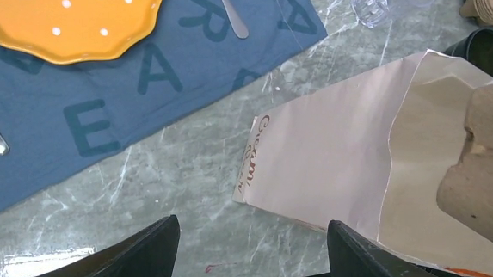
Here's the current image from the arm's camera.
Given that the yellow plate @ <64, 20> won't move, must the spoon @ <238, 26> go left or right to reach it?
left
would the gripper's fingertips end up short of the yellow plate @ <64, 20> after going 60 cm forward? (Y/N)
N
